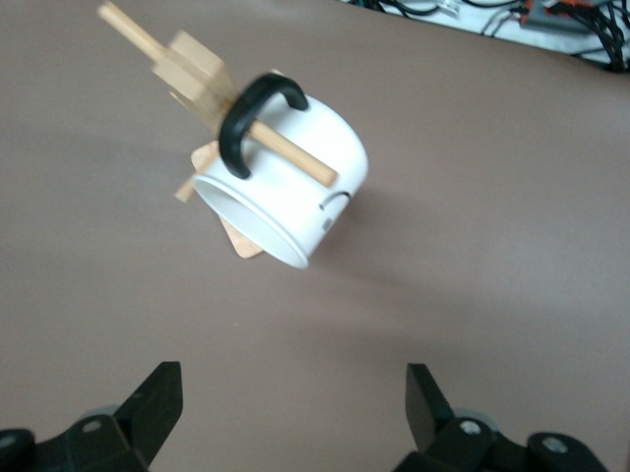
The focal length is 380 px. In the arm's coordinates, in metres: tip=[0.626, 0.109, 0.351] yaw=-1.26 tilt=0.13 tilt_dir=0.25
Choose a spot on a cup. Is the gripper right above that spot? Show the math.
Cup: at (295, 186)
Where the gripper would land: (309, 297)
Offset right in the image ≈ 0.000 m
Offset up in the image ≈ 0.097 m
Image right, in the arm's axes = (cos(yaw), sin(yaw)) = (cos(-1.26), sin(-1.26)) = (0.306, -0.952)
Image up, in the arm's axes = (-sin(yaw), cos(yaw)) = (0.952, 0.306)
Move = offset right × image right + offset up × image up = 0.000 × (0.306, -0.952) + 0.097 × (0.952, 0.306) = (0.092, 0.030) m
Target = tip + move = (0.626, 0.109) + (0.092, 0.030) = (0.718, 0.139) m
Distance to move = √(0.092² + 0.030²) = 0.097 m
Lined up (within 0.02 m)? 0.097 ≥ 0.02, so no
